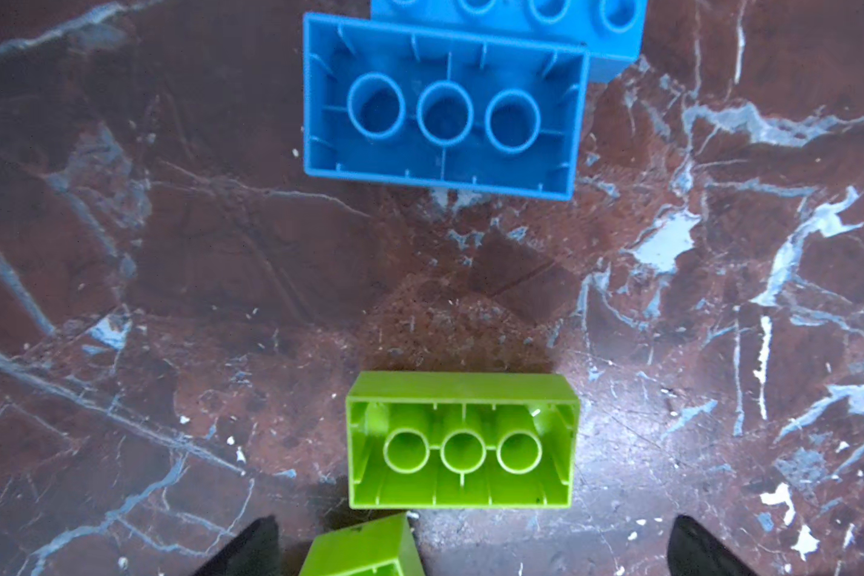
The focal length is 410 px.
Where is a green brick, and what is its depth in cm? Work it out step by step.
Position in the image: (456, 439)
Opposite edges: (348, 440), (575, 440)
Apparent size = 575 - 348 = 227 px
True size ≈ 6.3 cm
Depth = focal length * true size / apparent size = 410 * 6.3 / 227 = 11.4 cm
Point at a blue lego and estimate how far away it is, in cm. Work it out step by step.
Position in the image: (448, 108)
Opposite edges: (304, 93), (580, 126)
Apparent size = sqrt((580 - 304)^2 + (126 - 93)^2) = 278 px
True size ≈ 6.3 cm
Depth = focal length * true size / apparent size = 410 * 6.3 / 278 = 9.3 cm
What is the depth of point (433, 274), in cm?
12.6
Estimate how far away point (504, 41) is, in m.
0.089
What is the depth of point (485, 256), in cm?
12.5
